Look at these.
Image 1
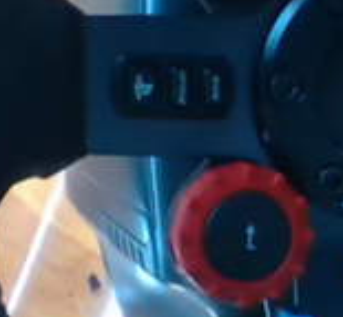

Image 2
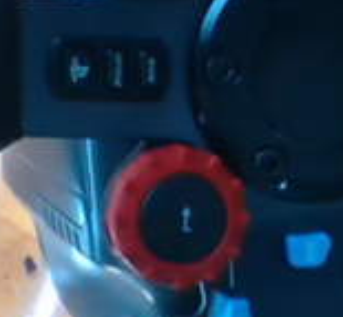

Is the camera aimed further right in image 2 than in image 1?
Yes.
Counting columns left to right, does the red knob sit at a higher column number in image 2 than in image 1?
No.
